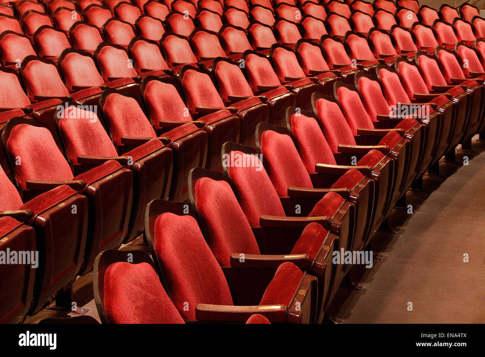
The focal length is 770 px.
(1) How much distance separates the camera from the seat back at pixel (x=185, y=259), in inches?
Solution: 122.4 inches
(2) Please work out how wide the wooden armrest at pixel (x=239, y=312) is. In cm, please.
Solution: 5.6 centimetres
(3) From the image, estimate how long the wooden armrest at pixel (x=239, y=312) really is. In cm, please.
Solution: 34.9 centimetres
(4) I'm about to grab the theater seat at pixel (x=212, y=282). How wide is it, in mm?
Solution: 591 millimetres
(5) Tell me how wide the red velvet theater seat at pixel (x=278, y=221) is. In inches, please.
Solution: 21.6 inches
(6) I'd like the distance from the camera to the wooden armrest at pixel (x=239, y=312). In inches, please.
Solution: 115.6 inches
